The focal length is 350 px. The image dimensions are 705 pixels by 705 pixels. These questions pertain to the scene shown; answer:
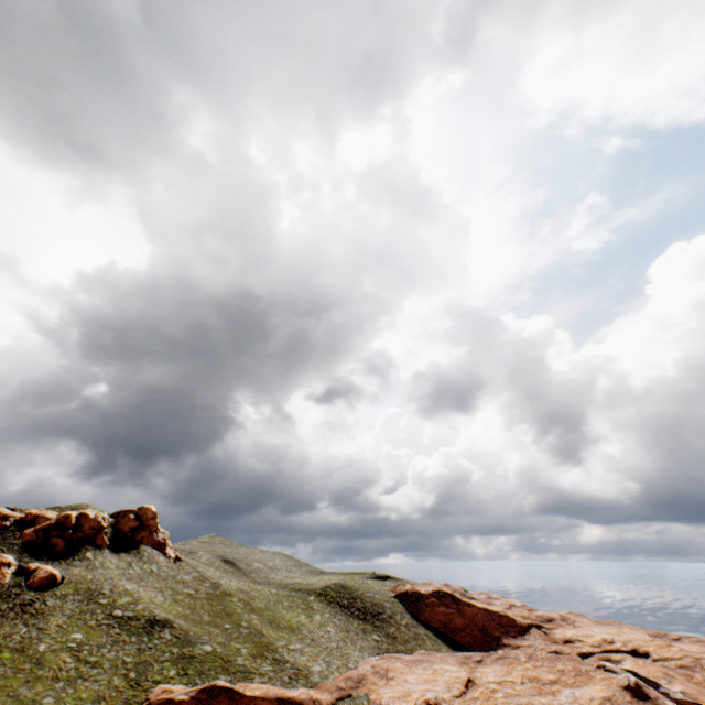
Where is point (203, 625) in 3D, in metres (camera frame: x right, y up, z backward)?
(-20.67, -37.75, -48.81)

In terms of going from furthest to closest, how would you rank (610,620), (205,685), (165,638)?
1. (610,620)
2. (165,638)
3. (205,685)

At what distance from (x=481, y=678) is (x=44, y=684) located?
50.4 meters

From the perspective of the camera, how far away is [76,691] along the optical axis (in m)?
33.4

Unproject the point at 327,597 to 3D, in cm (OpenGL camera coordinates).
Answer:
(-471, -4659, -6700)

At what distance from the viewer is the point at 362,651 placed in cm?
5241

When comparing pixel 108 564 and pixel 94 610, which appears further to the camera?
pixel 108 564

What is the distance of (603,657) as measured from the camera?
51.7 metres

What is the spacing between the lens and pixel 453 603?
6869 centimetres

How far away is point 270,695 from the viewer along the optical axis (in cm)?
3591

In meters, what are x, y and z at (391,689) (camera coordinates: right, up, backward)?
(4.76, -40.96, -42.91)

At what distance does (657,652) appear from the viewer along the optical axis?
2203 inches

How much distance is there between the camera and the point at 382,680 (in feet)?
149

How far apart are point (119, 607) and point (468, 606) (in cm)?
5915

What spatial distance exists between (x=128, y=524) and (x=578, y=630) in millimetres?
88418

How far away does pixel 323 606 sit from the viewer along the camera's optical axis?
210 feet

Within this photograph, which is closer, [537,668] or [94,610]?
[94,610]

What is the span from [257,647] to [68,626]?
2237cm

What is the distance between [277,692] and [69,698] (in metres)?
19.0

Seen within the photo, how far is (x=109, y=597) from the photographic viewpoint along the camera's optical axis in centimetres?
4803

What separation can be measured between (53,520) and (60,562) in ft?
24.2

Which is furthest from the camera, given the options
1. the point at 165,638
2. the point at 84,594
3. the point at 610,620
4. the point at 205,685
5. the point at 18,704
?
the point at 610,620

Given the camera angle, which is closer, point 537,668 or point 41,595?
point 41,595
